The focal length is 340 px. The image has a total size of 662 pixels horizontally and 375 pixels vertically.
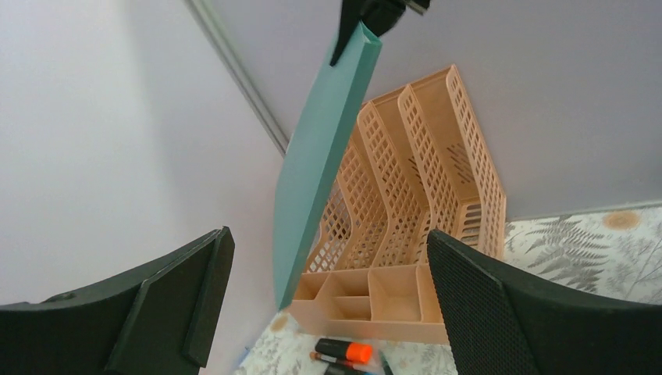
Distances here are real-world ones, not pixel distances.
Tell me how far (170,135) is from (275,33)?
0.950 feet

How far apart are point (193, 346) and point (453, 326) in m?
0.09

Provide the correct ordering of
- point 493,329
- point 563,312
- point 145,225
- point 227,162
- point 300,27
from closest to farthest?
1. point 563,312
2. point 493,329
3. point 145,225
4. point 300,27
5. point 227,162

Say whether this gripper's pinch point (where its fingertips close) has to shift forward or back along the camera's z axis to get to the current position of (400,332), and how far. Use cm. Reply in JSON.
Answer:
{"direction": "forward", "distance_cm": 32.5}

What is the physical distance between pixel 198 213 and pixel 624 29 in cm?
71.3

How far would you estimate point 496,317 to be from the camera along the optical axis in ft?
0.28

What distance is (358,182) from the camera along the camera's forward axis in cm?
69.6

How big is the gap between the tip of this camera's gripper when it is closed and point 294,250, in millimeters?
198

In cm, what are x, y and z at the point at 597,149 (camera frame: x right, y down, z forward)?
(41.9, -6.6, 52.4)

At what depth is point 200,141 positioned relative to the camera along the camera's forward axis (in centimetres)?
66.1

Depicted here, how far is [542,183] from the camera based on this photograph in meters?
0.59

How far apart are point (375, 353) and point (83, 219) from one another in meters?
0.47

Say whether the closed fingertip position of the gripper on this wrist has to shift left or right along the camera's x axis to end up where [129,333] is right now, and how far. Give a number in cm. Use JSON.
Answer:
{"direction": "left", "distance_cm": 4.3}

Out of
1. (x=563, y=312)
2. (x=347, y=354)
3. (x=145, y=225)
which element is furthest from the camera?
(x=145, y=225)

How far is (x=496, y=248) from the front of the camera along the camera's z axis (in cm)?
50.9

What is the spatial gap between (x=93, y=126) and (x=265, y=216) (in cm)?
35.8

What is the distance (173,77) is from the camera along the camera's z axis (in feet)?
2.11

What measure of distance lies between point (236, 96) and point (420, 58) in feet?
1.33

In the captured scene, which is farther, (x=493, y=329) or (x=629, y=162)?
(x=629, y=162)

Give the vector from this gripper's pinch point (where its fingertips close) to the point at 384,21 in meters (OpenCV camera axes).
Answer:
(0.048, -0.167, 0.142)

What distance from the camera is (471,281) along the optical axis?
0.329 ft

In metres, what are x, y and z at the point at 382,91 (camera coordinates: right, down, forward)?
(0.096, -0.190, 0.640)

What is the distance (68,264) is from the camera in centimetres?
46.8

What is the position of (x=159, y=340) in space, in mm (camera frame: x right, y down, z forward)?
(-45, 39, 87)

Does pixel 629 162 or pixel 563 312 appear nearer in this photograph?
pixel 563 312

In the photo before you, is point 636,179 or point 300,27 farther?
point 300,27

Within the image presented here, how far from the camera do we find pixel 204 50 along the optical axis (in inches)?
27.90
